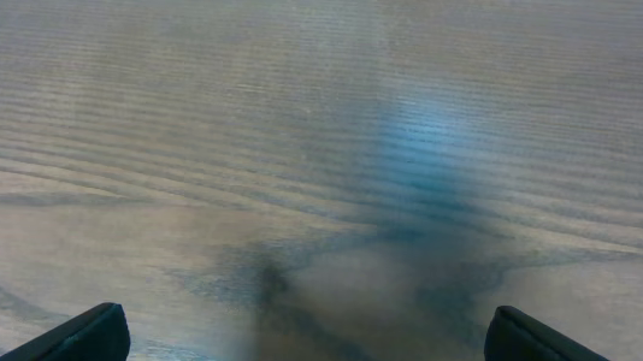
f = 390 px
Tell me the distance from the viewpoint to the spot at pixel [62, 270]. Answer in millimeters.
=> Maybe 192 millimetres.
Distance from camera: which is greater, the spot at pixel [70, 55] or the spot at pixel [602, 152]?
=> That would be the spot at pixel [70, 55].
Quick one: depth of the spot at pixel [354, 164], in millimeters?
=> Estimated at 215 millimetres.
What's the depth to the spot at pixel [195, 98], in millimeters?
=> 237 millimetres or so.
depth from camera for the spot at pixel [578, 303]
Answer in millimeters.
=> 181 millimetres or so.
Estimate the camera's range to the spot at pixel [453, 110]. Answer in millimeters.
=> Looks like 229 millimetres.
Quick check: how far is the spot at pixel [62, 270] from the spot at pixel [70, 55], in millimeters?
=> About 150 millimetres, straight-line.
